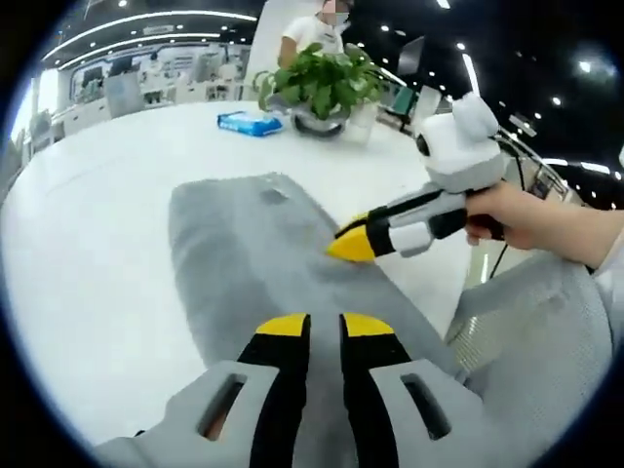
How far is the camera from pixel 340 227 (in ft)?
0.869

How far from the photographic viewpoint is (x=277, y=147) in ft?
1.429

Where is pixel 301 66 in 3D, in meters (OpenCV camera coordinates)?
(-0.052, -0.450, 0.448)

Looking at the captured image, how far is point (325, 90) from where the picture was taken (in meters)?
0.442

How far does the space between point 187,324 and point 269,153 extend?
36.0cm

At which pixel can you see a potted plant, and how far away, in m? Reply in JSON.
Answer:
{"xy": [322, 93], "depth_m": 0.445}

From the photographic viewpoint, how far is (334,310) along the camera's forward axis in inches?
6.34

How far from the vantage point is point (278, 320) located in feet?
0.325

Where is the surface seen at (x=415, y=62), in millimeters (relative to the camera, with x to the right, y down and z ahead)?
(845, -1460, 1243)

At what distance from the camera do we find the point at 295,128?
0.549 metres

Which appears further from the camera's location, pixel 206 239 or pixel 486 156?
pixel 206 239

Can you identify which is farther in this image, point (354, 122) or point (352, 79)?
point (354, 122)

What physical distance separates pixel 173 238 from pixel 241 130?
1.287 feet

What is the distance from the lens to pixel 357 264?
20.4cm

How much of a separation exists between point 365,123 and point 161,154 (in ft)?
1.908

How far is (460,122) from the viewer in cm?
11.4

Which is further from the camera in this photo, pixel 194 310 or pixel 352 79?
pixel 352 79

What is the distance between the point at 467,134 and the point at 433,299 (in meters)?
0.180
